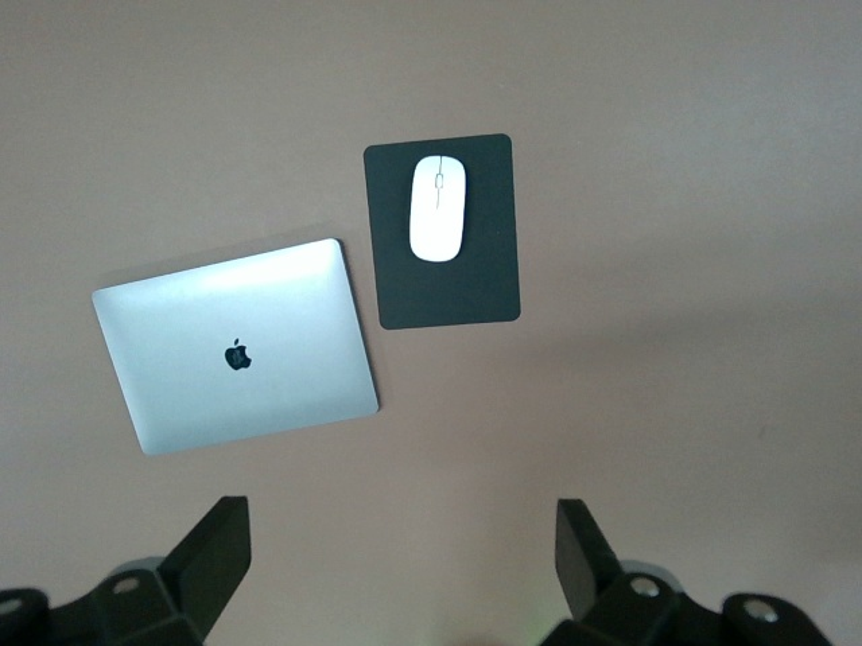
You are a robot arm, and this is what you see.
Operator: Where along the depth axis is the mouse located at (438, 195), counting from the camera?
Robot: 22.2 inches
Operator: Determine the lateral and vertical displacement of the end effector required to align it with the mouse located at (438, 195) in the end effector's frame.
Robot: right: 0.5 inches; up: 6.7 inches
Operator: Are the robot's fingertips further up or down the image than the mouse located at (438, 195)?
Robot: down
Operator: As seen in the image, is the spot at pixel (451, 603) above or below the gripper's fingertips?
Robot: below
